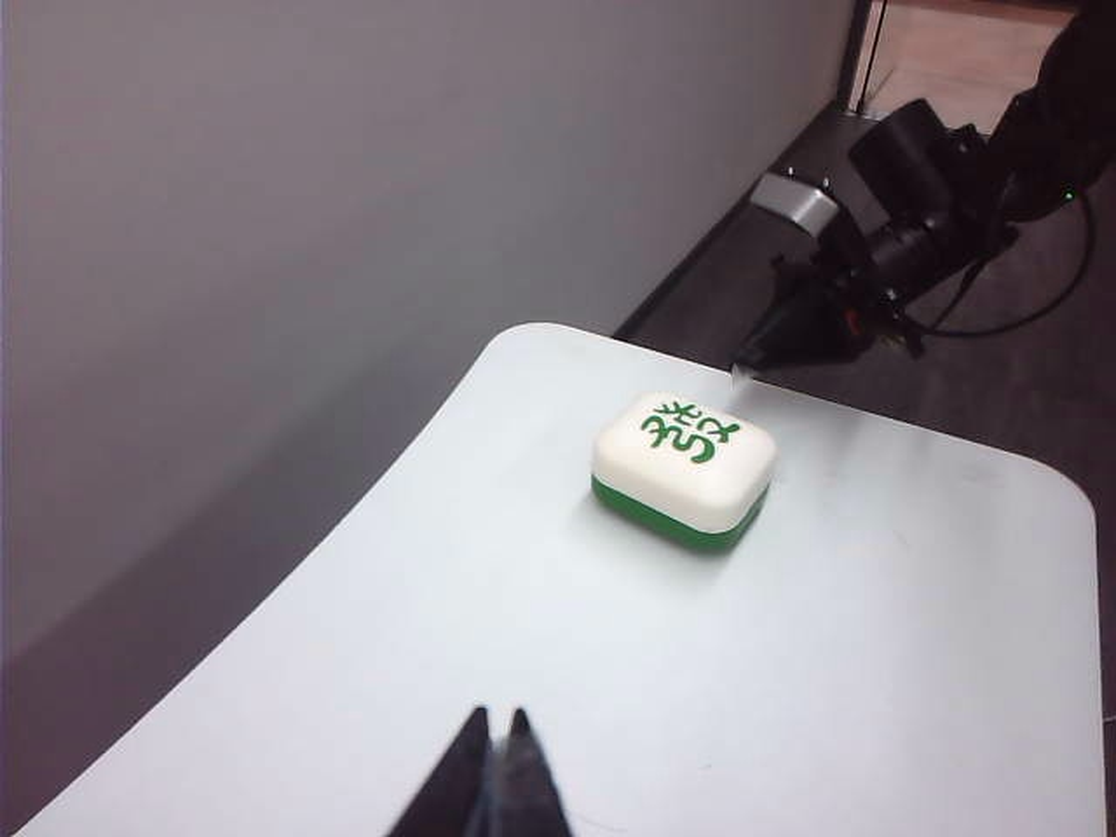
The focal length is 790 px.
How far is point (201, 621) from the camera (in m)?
0.945
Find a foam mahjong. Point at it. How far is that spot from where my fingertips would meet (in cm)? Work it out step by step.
Where the fingertips would meet: pixel (495, 737), depth ≈ 9.5 cm
Foam mahjong: pixel (684, 468), depth ≈ 47.1 cm
Ahead = object depth - fingertip depth = 47.1 - 9.5 = 37.6 cm
Right of the fingertips ≈ 7.6 cm
Down from the fingertips ≈ -1.0 cm
Straight-line distance = √(ahead² + right² + down²) = √(37.6² + 7.6² + (-1.0)²) = 38.4 cm
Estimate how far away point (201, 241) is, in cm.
78.0
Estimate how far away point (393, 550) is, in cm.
49.5
